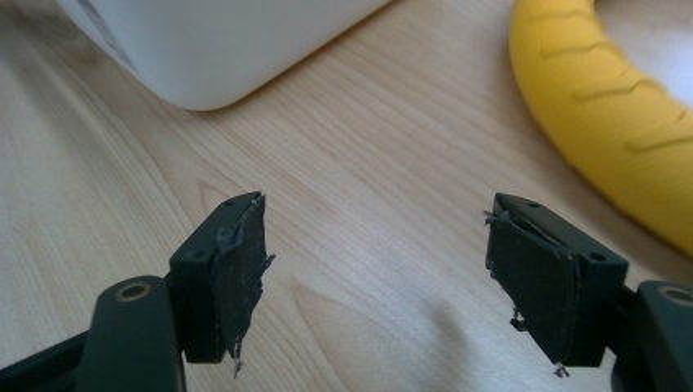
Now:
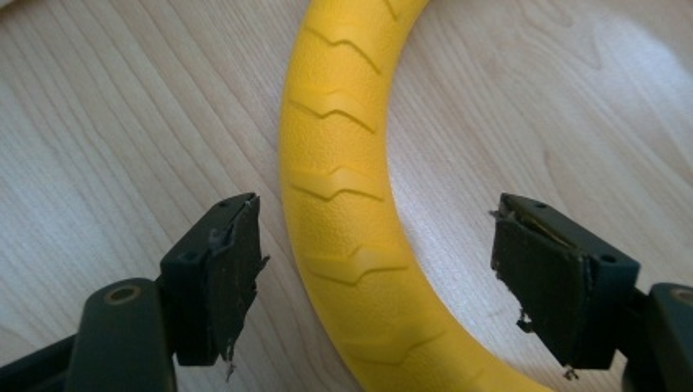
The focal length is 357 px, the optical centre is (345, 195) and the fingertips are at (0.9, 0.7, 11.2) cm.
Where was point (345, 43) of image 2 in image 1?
[577, 11]
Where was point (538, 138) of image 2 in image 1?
out of view
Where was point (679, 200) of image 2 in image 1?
out of view
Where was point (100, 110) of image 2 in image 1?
[359, 123]
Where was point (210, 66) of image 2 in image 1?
[432, 85]
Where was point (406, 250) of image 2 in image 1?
out of view
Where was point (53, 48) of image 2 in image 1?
[313, 94]
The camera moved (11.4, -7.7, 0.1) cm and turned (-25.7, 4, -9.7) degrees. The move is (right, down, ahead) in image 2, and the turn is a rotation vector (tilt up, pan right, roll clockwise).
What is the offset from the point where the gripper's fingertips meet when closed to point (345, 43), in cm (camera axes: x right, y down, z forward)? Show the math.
Match in image 1: (577, 11)
Lens distortion: small
Corrected for the turn = (577, 11) rotated by (25.7, -4, 9.7) degrees = (680, -186)
Disparity in x = 680 - 345 = 335 px
Pixels from centre = 680 - 345 = 335 px
Depth = (focal length × move right - pixels from centre × move ahead) / disparity = (357 × 11.4 - 335 × 0.1) / 335 = (4069.8 - 33.5) / 335 = 4036.3 / 335 = 12.0 cm
Right of the camera = (x - centre x) × depth / focal length = (345 - 345) × 12.0 / 357 = 0.0 cm
Down from the camera = (y - centre y) × depth / focal length = (43 - 195) × 12.0 / 357 = -5.1 cm
Offset = (right, down, depth) - fingertips = (0.0, -5.1, 12.0) - (0.9, 0.7, 11.2) = (-0.9, -5.8, 0.8) cm
Is that point where the fingertips would close? no
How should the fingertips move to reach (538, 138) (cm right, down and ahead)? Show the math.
Match in image 1: out of view, so can't triangulate
Estimated depth ≈ 16.3 cm
Right of the camera = (x - centre x) × depth / focal length = (538 - 345) × 16.3 / 357 = 8.8 cm
Down from the camera = (y - centre y) × depth / focal length = (138 - 195) × 16.3 / 357 = -2.6 cm
Offset = (right, down, depth) - fingertips = (8.8, -2.6, 16.3) - (0.9, 0.7, 11.2) = (7.9, -3.3, 5.1) cm
Is that point where the fingertips would close? no
